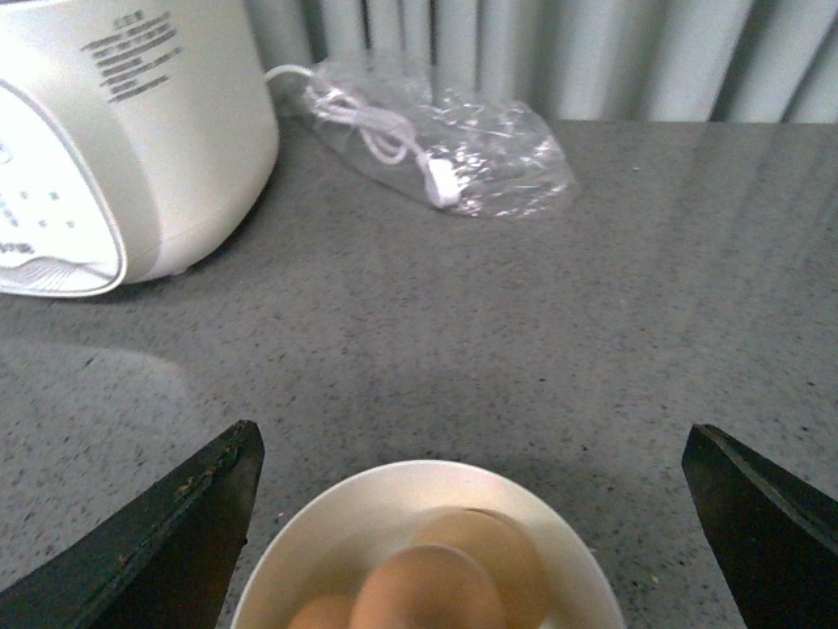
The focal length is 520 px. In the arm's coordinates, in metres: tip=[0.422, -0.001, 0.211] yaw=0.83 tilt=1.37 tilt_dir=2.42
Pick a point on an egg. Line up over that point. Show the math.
Egg: at (428, 586)
Going straight down, the gripper lands at: (463, 556)
Gap right in the image ≈ -0.009 m
Gap up in the image ≈ -0.008 m
Image right, in the arm's axes = (cos(yaw), sin(yaw)) = (cos(0.83), sin(0.83)) = (0.675, 0.738)
Image up, in the arm's axes = (-sin(yaw), cos(yaw)) = (-0.738, 0.675)
Move = gap right · image right + gap up · image up = -0.009 · (0.675, 0.738) + (-0.008) · (-0.738, 0.675) = (0.000, -0.012) m
Goal = tip + move = (0.422, -0.001) + (0.000, -0.012) = (0.422, -0.013) m
Length of the move = √(0.000² + (-0.012)²) = 0.012 m
Lined up already (within 0.02 m)? 0.012 < 0.02, so yes
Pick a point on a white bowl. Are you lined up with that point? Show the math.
White bowl: at (362, 520)
Going straight down, the gripper lands at: (463, 556)
Gap right in the image ≈ -0.036 m
Gap up in the image ≈ 0.033 m
Image right, in the arm's axes = (cos(yaw), sin(yaw)) = (cos(0.83), sin(0.83)) = (0.675, 0.738)
Image up, in the arm's axes = (-sin(yaw), cos(yaw)) = (-0.738, 0.675)
Move = gap right · image right + gap up · image up = -0.036 · (0.675, 0.738) + 0.033 · (-0.738, 0.675) = (-0.049, -0.004) m
Goal = tip + move = (0.422, -0.001) + (-0.049, -0.004) = (0.373, -0.005) m
Length of the move = √((-0.049)² + (-0.004)²) = 0.049 m
Lined up (within 0.02 m)? 0.049 ≥ 0.02, so no
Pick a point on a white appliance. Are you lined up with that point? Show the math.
White appliance: at (140, 136)
Going straight down, the gripper lands at: (463, 556)
Gap right in the image ≈ -0.152 m
Gap up in the image ≈ 0.194 m
Image right, in the arm's axes = (cos(yaw), sin(yaw)) = (cos(0.83), sin(0.83)) = (0.675, 0.738)
Image up, in the arm's axes = (-sin(yaw), cos(yaw)) = (-0.738, 0.675)
Move = gap right · image right + gap up · image up = -0.152 · (0.675, 0.738) + 0.194 · (-0.738, 0.675) = (-0.246, 0.019) m
Goal = tip + move = (0.422, -0.001) + (-0.246, 0.019) = (0.176, 0.018) m
Length of the move = √((-0.246)² + 0.019²) = 0.247 m
Lined up (within 0.02 m)? 0.247 ≥ 0.02, so no
